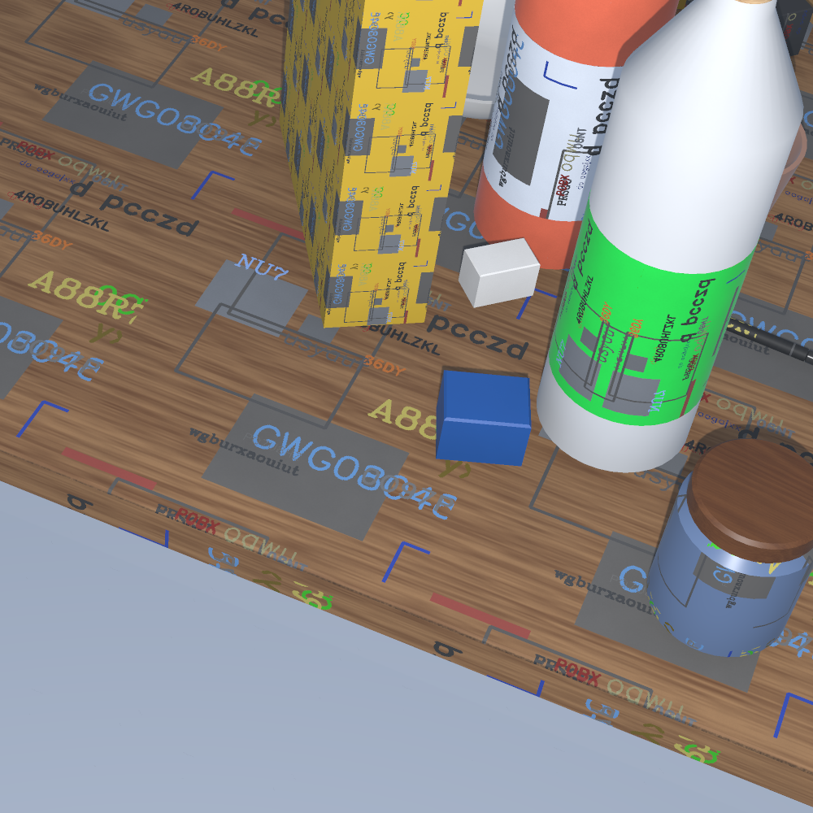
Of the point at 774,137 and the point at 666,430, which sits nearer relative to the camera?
the point at 774,137

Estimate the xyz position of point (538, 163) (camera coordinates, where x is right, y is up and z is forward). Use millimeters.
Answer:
(76, 139, 1073)

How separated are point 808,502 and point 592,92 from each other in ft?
0.876

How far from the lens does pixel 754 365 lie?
109.9 centimetres

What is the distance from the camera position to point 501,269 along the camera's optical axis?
108.7cm

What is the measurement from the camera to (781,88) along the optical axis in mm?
859

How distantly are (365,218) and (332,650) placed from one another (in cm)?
92.6

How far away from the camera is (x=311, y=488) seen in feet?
3.276

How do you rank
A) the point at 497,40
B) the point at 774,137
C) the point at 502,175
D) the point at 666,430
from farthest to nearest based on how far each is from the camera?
the point at 497,40
the point at 502,175
the point at 666,430
the point at 774,137

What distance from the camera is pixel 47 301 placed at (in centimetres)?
106.4

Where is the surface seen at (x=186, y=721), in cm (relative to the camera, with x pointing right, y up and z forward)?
(-21.1, -30.3, 179.9)

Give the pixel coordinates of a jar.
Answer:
(735, 549)

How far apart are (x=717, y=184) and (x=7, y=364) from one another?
40.5 centimetres

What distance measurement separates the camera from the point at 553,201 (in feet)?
3.576

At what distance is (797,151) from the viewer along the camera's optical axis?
3.672ft

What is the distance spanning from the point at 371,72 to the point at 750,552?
0.990 ft

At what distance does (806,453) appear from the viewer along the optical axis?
3.471ft

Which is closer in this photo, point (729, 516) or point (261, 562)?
point (729, 516)
